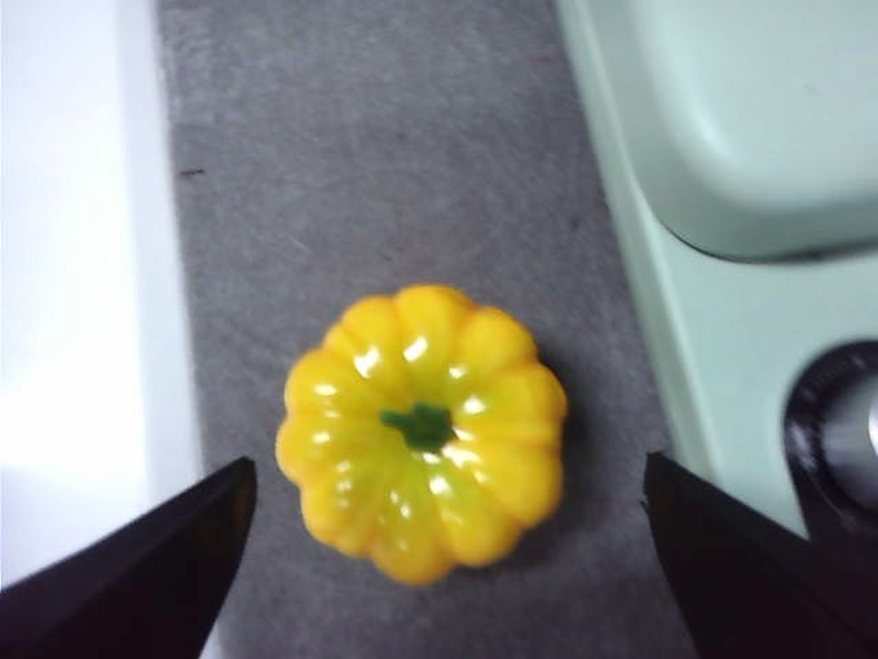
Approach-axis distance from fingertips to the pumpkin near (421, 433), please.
1.2 in
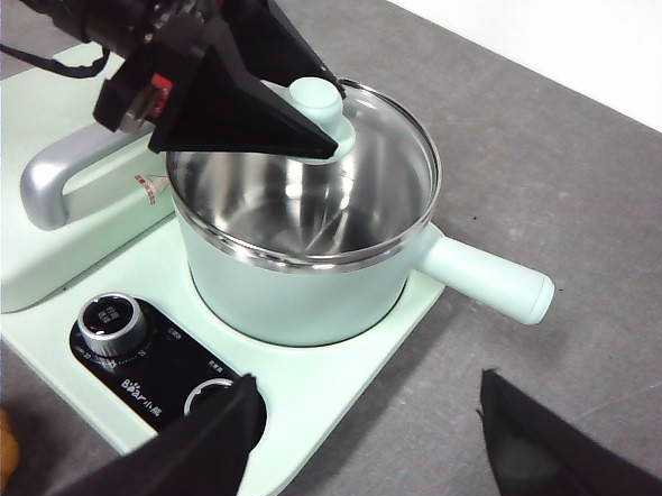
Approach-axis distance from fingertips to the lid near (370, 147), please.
8.8 in
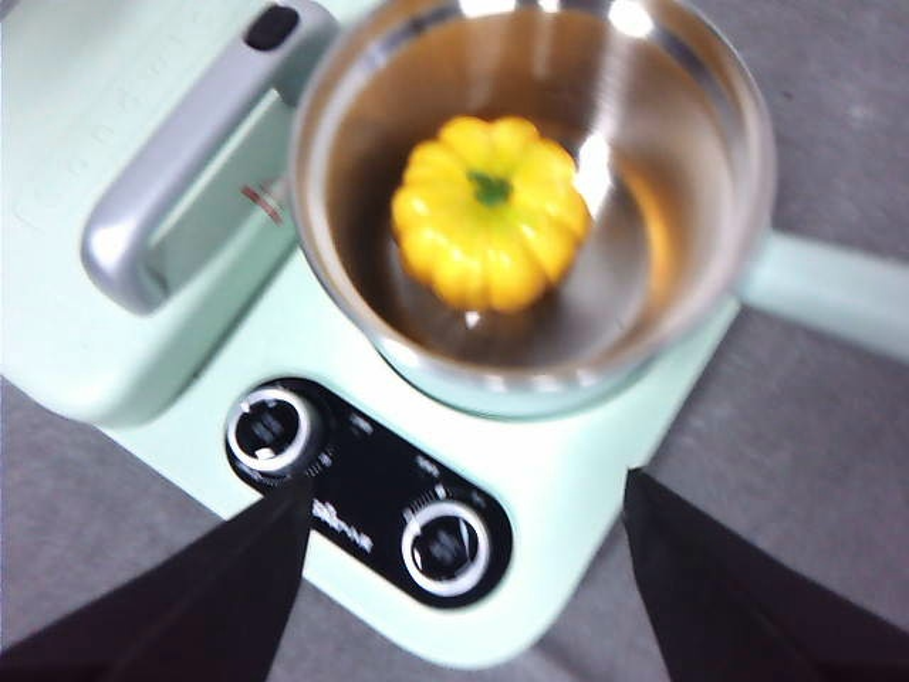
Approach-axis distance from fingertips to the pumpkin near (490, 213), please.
5.4 in
